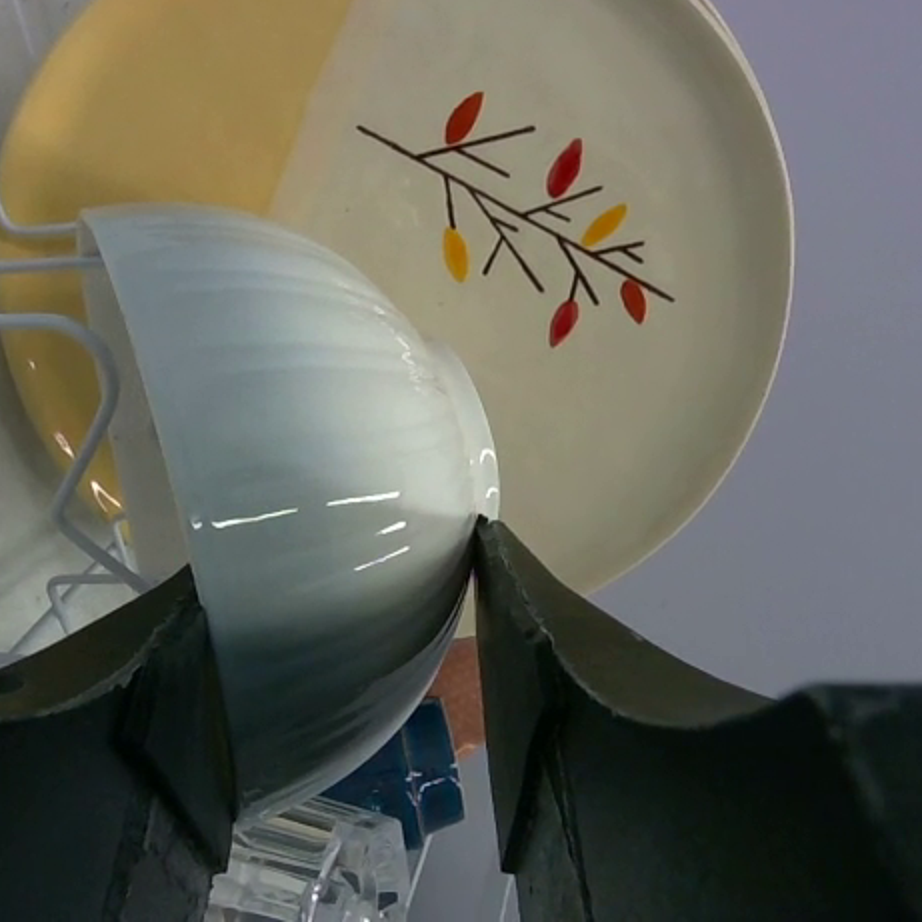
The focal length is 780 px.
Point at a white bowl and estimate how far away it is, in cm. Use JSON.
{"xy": [325, 453], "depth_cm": 11.3}
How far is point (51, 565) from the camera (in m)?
0.234
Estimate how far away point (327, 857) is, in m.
0.185
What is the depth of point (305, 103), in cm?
17.6
